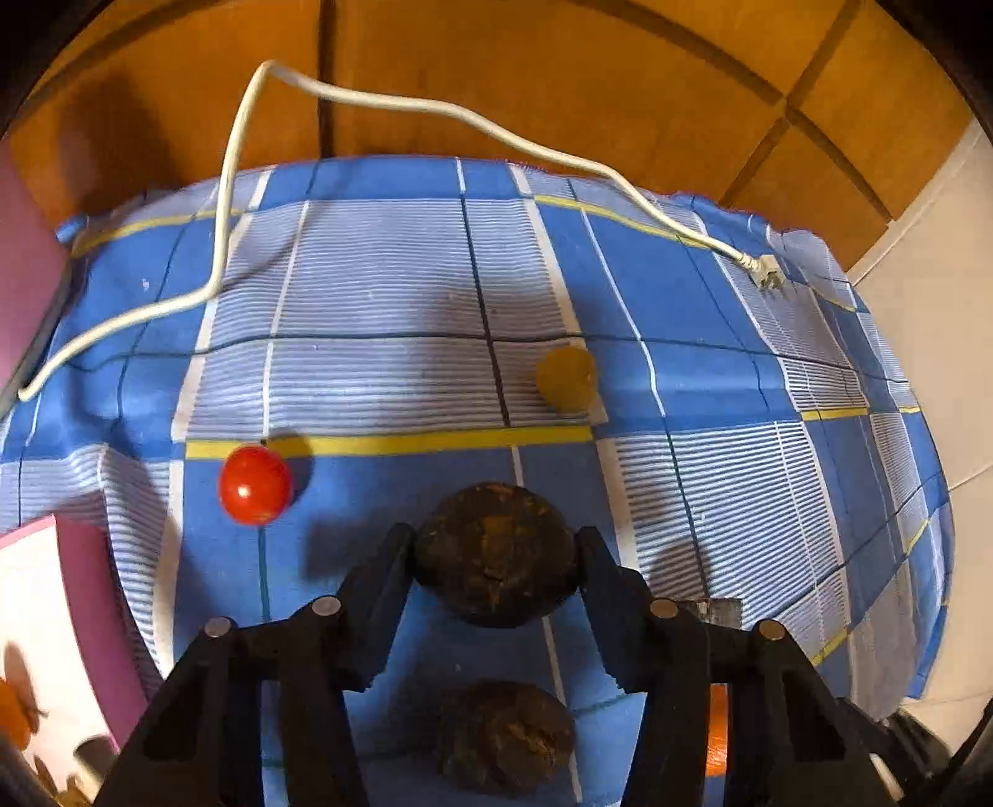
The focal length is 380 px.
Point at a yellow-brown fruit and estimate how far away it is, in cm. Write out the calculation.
Location: (566, 377)
Edge pixels: (566, 346), (566, 414)
Span in pixels = 414 - 346 = 68 px
Real span ~ 2.7 cm
Depth = focal length * real span / span in pixels = 380 * 2.7 / 68 = 15.1 cm
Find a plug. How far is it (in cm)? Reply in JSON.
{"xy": [767, 272], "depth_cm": 23.9}
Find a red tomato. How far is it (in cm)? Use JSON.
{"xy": [256, 485], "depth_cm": 9.7}
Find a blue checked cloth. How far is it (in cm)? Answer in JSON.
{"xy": [398, 280], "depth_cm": 16.3}
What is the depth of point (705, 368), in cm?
18.9
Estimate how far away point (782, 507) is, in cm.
16.8
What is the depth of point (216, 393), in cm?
12.1
